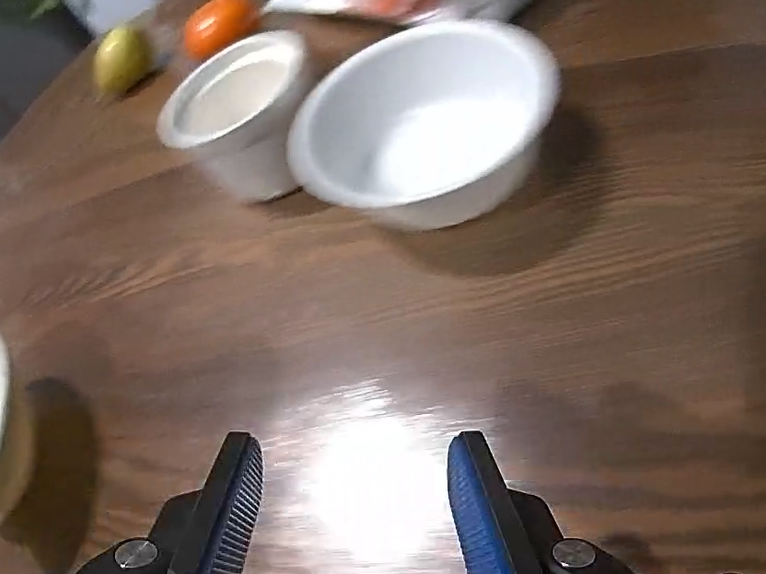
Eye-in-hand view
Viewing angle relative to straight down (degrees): 38
